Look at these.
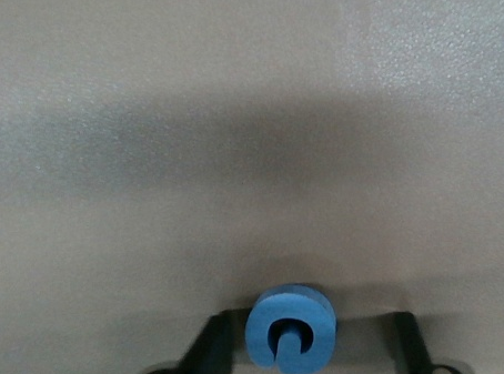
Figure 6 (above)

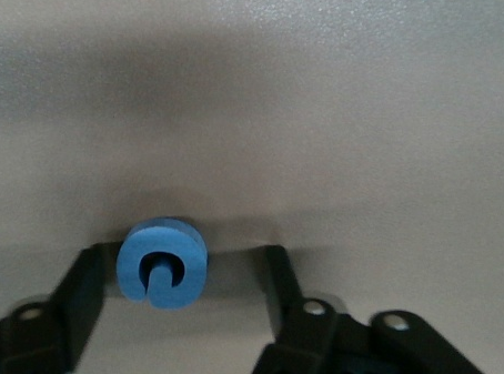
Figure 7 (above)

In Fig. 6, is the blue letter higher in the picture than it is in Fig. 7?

no

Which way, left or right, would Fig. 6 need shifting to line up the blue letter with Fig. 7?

left

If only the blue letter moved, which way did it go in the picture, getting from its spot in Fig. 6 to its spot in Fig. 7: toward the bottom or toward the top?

toward the top

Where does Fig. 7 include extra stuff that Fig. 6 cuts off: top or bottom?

bottom

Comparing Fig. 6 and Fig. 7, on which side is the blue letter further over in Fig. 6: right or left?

right

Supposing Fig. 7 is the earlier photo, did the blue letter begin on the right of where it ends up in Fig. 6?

no

